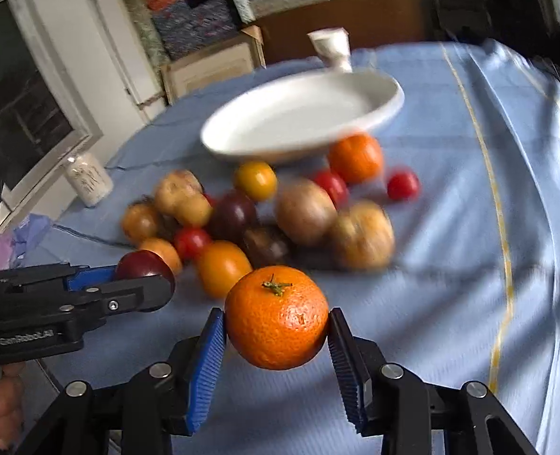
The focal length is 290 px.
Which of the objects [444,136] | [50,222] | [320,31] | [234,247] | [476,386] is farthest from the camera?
[320,31]

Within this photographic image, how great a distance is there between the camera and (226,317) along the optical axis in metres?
0.109

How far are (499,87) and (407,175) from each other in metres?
0.311

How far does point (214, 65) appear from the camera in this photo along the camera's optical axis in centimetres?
136.3

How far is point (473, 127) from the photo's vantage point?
0.258m

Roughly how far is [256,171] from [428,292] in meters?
0.171

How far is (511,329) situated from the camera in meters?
0.113

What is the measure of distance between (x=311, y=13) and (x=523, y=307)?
142.6 cm

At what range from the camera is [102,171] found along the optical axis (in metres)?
0.427

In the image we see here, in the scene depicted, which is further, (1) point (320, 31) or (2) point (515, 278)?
(1) point (320, 31)

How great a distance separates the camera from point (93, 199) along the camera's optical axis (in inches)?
16.47

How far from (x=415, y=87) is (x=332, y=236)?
1.115 ft

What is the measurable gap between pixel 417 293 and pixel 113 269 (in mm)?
201

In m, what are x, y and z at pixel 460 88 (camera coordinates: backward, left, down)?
(-0.333, -0.262, -0.206)

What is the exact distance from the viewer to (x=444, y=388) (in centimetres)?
6.5

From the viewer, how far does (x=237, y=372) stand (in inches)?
5.95

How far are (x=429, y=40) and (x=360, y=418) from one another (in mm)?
1410

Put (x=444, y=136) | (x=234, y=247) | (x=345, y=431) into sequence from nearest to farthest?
(x=345, y=431) → (x=234, y=247) → (x=444, y=136)

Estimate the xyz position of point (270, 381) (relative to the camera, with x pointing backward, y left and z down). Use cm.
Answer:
(-14.1, 0.5, 8.2)

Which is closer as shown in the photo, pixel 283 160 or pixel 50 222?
pixel 283 160

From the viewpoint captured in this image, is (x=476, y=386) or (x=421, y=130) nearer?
(x=476, y=386)

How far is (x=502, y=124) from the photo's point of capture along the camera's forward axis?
230mm

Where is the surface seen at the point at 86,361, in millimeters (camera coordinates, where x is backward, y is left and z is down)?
(-178, 155, 105)
